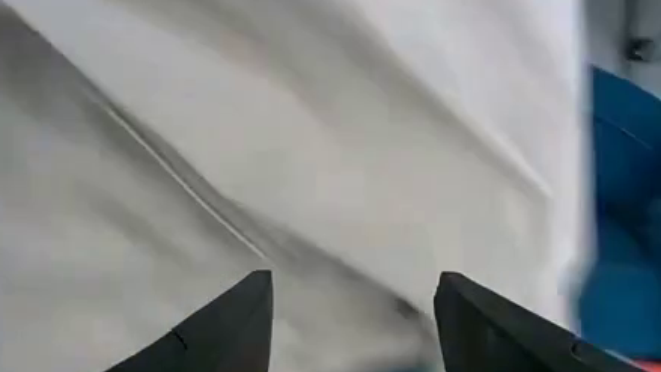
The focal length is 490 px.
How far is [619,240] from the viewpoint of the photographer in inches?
27.34

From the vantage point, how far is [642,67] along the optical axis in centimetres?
207.3

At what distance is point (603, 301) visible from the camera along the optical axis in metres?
0.656

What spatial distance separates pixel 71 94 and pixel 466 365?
0.777 ft

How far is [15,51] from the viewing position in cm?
23.3

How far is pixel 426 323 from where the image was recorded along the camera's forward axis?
11.10 inches

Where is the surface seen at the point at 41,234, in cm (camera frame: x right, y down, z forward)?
(-14.7, 2.4, 23.5)

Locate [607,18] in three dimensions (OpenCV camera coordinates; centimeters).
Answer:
(107.1, -64.7, 199.3)

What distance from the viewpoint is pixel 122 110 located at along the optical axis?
9.70 inches

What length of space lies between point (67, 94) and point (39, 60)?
0.79 inches

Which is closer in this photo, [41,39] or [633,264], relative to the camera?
[41,39]

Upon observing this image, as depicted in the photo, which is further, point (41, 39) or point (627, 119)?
point (627, 119)

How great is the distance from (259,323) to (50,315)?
0.665 feet

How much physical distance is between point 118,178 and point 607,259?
0.654 m

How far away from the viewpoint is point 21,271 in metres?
0.230

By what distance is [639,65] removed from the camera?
2.069 meters

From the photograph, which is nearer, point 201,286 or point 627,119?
point 201,286

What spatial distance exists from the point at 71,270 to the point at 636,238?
2.368 feet

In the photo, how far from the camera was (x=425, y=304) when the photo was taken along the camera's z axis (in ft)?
0.903

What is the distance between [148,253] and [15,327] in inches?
2.87

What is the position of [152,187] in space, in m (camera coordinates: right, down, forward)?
(-0.095, 0.001, 0.253)
